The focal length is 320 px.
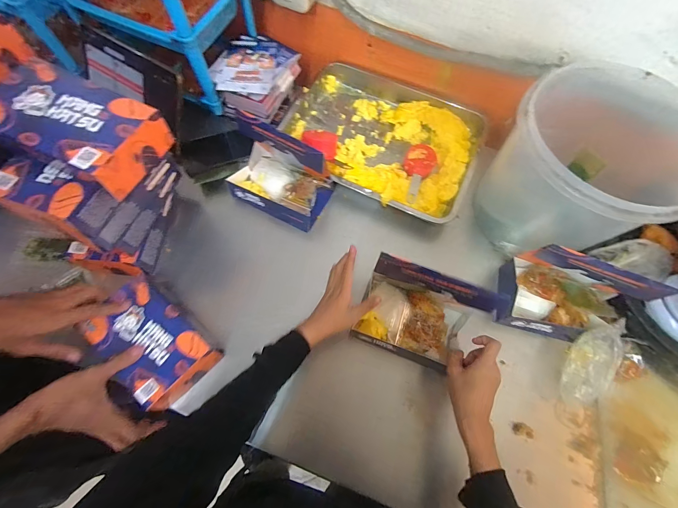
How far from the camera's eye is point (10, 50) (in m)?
0.433

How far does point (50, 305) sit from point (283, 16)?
0.694 m

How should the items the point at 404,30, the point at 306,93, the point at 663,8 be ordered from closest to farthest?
1. the point at 663,8
2. the point at 404,30
3. the point at 306,93

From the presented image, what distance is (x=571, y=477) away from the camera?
1.541ft

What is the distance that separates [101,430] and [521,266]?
0.684 meters

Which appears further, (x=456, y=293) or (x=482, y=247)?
(x=482, y=247)

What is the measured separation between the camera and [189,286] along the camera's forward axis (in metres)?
0.703

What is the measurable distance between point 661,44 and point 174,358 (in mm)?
839

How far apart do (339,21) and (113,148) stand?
1.851 feet

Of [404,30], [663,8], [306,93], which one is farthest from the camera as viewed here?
[306,93]

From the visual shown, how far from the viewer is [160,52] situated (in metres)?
0.743

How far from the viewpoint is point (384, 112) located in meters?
0.704

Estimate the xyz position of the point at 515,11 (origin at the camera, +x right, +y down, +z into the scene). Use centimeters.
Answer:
(28.3, -38.9, 50.6)

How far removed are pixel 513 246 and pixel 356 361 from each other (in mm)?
348

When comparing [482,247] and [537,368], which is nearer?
[537,368]

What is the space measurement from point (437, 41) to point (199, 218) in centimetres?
58.9

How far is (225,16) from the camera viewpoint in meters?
0.601

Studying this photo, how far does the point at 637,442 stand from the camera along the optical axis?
0.463 meters

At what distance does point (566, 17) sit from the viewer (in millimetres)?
483

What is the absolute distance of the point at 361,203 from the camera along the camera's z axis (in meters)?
0.670

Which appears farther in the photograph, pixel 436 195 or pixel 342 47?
pixel 342 47

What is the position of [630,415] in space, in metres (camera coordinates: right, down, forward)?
(0.448, 0.248, 0.485)

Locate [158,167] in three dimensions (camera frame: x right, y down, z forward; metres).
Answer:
(-0.280, -0.133, 0.489)
